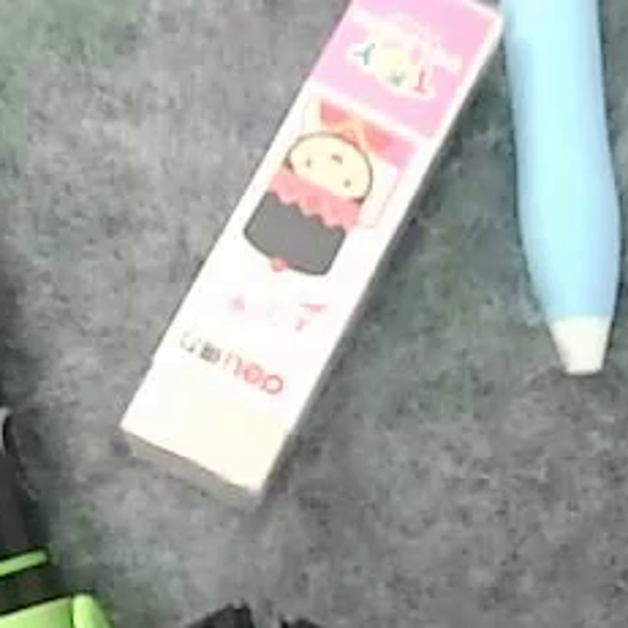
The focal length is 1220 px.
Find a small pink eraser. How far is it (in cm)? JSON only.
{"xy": [267, 314], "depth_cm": 12.5}
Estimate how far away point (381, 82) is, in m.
0.13
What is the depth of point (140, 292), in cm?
13.9
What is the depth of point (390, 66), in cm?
13.0
